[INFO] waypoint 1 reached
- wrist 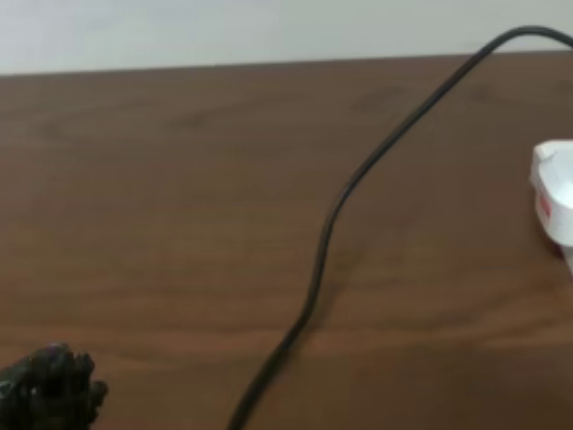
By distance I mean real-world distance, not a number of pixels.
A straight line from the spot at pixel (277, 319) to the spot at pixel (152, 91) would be 30.5 centimeters long.
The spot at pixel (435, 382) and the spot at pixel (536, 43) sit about 39.8 centimeters from each other.
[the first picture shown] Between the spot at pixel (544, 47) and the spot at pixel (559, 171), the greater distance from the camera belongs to the spot at pixel (544, 47).
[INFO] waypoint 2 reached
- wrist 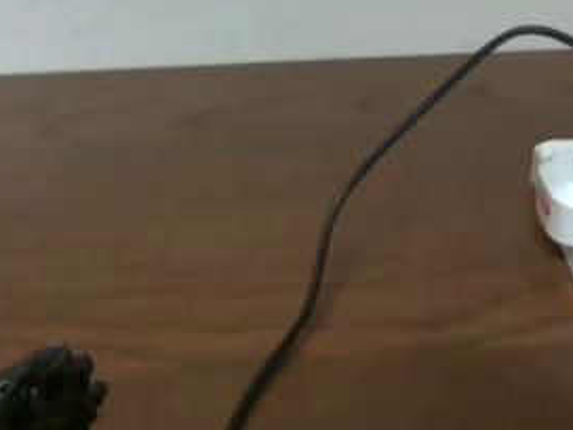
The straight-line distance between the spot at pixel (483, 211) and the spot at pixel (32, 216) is 27.5 centimeters.
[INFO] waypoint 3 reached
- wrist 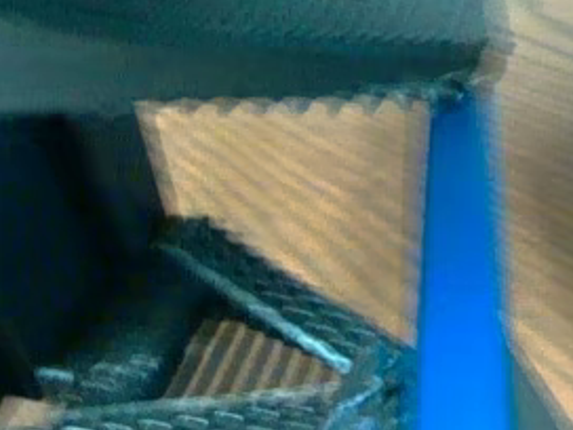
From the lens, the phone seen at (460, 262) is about 8.4 centimeters away.
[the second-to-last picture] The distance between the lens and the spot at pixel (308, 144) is 48.7 centimeters.
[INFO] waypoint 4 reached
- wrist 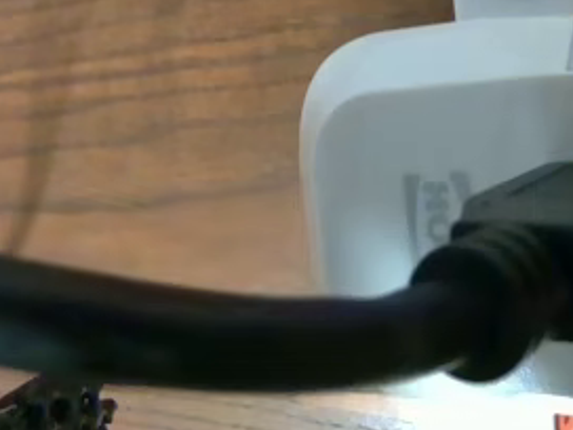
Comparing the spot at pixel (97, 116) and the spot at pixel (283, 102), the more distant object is the spot at pixel (97, 116).
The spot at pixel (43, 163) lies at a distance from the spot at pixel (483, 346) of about 19.0 centimeters.
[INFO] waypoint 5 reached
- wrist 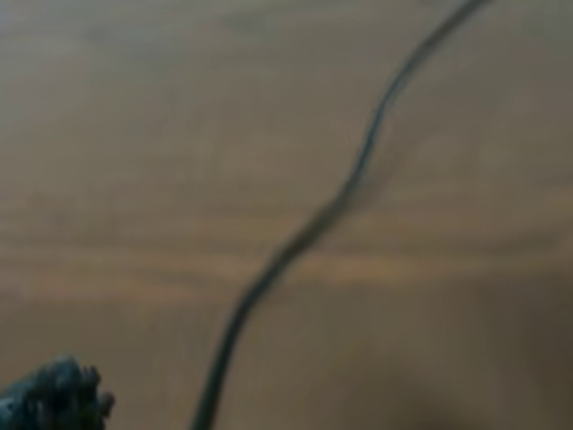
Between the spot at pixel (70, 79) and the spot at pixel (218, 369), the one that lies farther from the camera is the spot at pixel (70, 79).
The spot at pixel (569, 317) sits 25.7 centimeters from the camera.
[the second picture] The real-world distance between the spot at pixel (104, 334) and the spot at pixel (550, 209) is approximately 23.2 centimeters.
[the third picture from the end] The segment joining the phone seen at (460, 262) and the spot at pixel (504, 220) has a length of 26.4 centimeters.
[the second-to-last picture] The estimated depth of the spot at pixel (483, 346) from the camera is 3.8 centimeters.
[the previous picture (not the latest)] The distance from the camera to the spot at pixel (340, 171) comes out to 8.5 centimeters.
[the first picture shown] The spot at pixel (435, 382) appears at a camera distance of 30.2 centimeters.
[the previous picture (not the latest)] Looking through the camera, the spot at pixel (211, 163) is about 17.4 centimeters away.
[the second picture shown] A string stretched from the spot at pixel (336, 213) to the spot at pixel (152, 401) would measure 14.2 centimeters.
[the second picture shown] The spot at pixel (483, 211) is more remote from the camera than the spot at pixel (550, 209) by 5.4 centimeters.
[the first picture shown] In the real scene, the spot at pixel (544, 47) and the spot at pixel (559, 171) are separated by 28.5 centimeters, point to point.
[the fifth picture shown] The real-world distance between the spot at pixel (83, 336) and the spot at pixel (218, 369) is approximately 6.5 centimeters.
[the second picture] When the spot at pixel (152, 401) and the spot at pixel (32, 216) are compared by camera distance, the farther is the spot at pixel (32, 216).
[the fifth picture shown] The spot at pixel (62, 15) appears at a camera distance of 55.1 centimeters.
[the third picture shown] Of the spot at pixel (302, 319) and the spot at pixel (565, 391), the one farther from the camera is the spot at pixel (565, 391).
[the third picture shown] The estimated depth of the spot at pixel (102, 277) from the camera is 15.3 centimeters.
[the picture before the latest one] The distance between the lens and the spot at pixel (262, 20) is 15.6 centimeters.
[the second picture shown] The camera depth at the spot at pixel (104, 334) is 35.8 centimeters.
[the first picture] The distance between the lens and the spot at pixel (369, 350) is 32.3 centimeters.
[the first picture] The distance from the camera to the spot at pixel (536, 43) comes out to 58.5 centimeters.
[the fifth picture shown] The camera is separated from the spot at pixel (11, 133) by 43.5 centimeters.
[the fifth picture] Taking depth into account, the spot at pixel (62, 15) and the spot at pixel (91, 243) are 27.4 centimeters apart.
